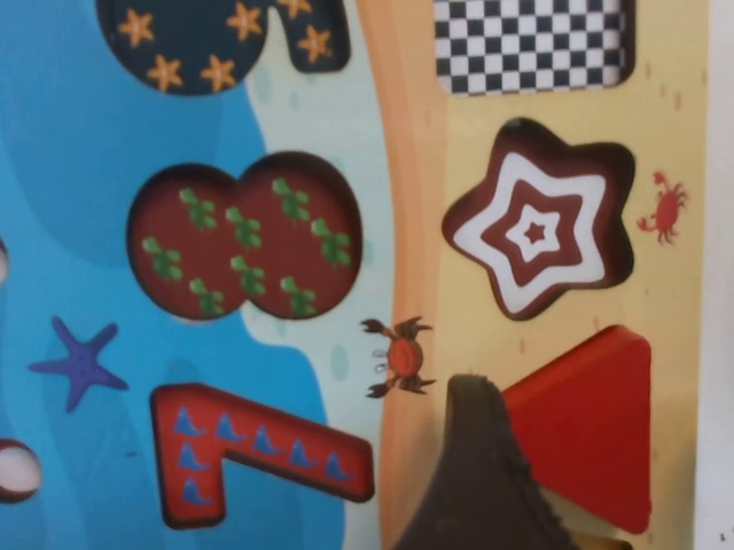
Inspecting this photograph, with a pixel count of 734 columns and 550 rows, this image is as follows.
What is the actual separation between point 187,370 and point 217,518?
0.028 metres

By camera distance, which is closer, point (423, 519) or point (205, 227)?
point (423, 519)

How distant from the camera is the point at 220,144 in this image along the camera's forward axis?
11.5 cm

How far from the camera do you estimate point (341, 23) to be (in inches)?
4.48

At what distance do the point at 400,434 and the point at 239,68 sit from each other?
0.069 m

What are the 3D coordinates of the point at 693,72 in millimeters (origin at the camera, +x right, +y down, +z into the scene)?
(55, -36, 119)

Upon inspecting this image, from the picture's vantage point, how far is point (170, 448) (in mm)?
124

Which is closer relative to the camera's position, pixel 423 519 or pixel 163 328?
pixel 423 519

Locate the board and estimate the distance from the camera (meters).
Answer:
[401,206], 0.119 meters

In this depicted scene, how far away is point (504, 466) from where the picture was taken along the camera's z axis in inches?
3.22

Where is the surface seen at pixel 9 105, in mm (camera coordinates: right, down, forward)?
(-58, -28, 113)

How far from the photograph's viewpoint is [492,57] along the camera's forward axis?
117 mm

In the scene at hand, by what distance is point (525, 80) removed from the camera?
0.118 m

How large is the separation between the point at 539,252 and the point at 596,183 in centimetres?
1.5

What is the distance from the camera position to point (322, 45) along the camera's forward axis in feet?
0.375

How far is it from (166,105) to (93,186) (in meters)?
0.018

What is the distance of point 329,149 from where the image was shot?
11.6 centimetres
